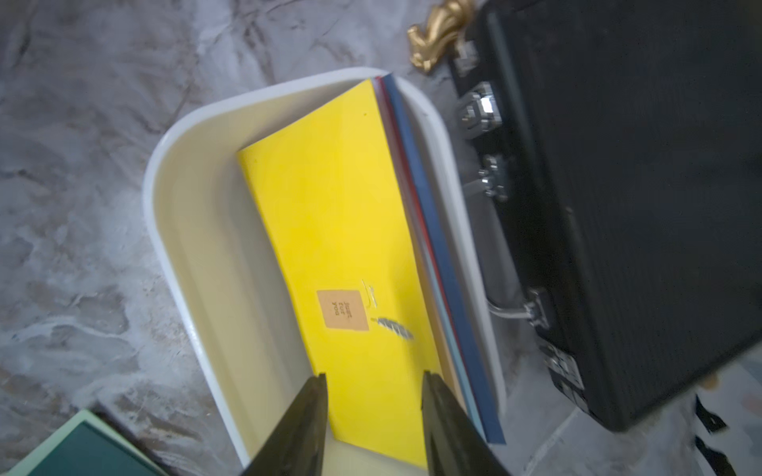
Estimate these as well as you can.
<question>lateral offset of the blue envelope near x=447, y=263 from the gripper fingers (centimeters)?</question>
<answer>Right 4.0cm</answer>
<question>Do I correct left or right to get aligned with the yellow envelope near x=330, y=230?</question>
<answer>Left</answer>
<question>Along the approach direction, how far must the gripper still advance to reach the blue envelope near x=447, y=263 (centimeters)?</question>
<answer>6.7cm</answer>
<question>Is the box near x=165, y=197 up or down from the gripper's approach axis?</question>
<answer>Up</answer>
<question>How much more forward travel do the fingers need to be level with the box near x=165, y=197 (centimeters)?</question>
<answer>6.6cm</answer>
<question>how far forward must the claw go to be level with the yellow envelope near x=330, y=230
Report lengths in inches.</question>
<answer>3.2in</answer>
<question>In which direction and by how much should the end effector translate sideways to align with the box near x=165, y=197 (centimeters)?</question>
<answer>Left 10.8cm</answer>
